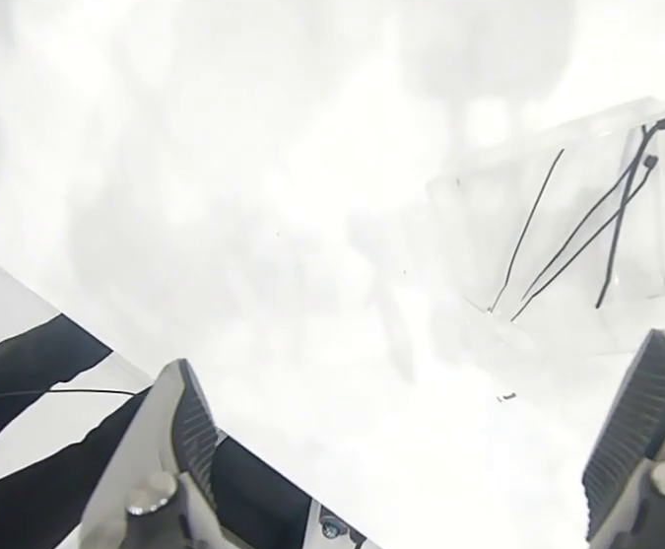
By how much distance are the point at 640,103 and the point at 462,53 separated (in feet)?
0.25

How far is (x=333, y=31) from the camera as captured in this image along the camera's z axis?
21.0 cm

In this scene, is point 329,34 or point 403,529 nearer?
point 329,34

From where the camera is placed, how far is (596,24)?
166mm

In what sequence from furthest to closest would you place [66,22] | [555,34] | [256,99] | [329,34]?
[66,22], [256,99], [329,34], [555,34]

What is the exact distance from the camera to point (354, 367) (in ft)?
0.93

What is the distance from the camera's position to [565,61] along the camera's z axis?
0.573 feet

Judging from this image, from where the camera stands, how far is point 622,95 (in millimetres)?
169

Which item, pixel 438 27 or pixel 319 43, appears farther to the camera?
pixel 319 43

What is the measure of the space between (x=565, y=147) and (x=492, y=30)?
0.06 m

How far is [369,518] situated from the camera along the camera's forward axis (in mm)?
339

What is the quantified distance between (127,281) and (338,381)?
0.16 m

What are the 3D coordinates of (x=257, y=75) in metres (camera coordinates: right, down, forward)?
(-0.032, -0.092, 0.233)

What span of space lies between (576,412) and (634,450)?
0.18m

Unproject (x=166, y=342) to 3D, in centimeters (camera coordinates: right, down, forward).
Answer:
(-11.9, 5.4, 34.5)

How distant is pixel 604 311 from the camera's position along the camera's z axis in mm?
200

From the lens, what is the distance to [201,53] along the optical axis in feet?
0.79

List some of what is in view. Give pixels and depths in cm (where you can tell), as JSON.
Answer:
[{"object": "small dark fleck", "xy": [508, 395], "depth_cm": 24.1}, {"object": "small clear box", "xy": [653, 142]}]
